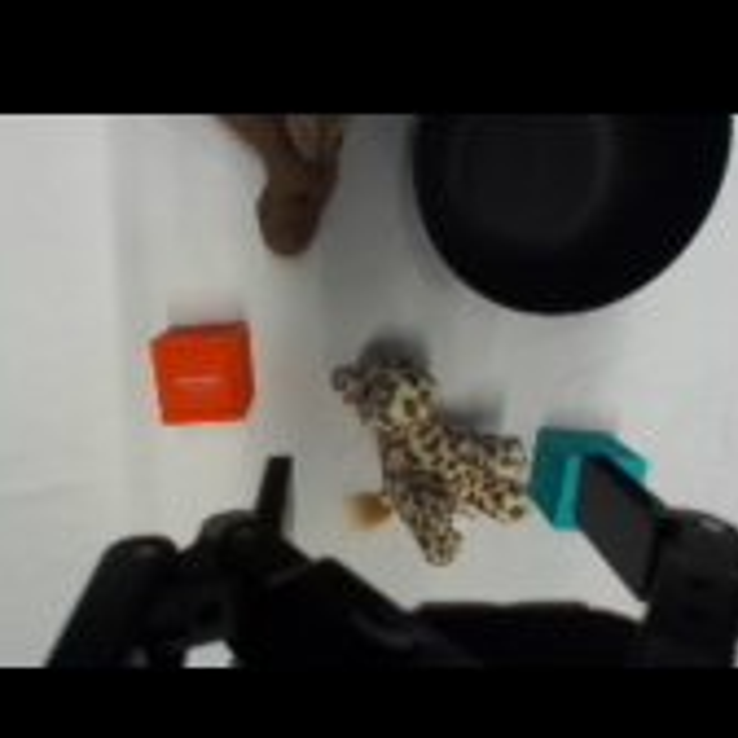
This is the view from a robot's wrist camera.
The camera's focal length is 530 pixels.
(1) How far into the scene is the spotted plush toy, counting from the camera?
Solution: Approximately 35.5 cm.
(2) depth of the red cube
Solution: Approximately 33.2 cm.
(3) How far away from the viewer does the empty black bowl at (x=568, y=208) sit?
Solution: Approximately 37.3 cm.
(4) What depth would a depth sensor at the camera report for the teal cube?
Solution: Approximately 36.3 cm.
